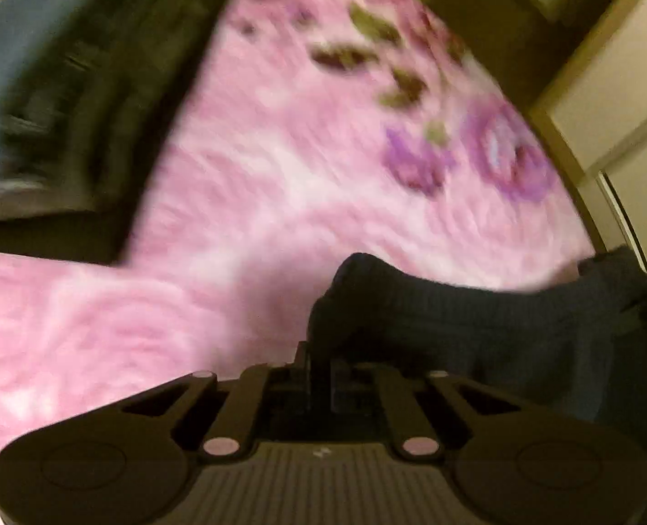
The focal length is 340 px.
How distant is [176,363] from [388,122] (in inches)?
8.34

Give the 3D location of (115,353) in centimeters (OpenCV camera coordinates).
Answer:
(-12.4, 5.4, 17.1)

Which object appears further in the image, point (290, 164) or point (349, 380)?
point (290, 164)

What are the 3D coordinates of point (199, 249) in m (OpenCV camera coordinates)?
(-0.073, -0.008, 0.193)

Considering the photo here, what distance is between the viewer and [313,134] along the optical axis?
0.727ft

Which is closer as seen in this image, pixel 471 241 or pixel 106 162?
pixel 106 162

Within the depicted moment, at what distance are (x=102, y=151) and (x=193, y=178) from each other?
65mm

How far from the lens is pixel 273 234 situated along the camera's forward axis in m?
0.199

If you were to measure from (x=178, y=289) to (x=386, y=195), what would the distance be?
0.140 m

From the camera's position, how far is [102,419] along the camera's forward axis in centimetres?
6.2

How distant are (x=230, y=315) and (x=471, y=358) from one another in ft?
0.456

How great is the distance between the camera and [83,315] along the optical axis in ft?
0.573

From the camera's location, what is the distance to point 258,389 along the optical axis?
91 millimetres

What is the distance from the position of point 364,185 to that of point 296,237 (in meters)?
0.055

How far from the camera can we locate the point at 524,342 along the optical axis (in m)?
0.179

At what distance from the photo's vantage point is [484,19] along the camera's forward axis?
1.191 meters

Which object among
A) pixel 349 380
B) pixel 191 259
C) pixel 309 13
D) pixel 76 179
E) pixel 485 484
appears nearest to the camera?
pixel 485 484

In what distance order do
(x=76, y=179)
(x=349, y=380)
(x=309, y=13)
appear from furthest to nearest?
(x=309, y=13)
(x=76, y=179)
(x=349, y=380)

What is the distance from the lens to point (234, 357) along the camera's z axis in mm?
177

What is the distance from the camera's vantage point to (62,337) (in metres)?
0.169

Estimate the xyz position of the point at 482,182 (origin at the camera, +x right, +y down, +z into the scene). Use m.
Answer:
(0.114, -0.058, 0.223)

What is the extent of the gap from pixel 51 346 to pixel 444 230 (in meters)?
0.271

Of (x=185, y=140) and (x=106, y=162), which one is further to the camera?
(x=185, y=140)
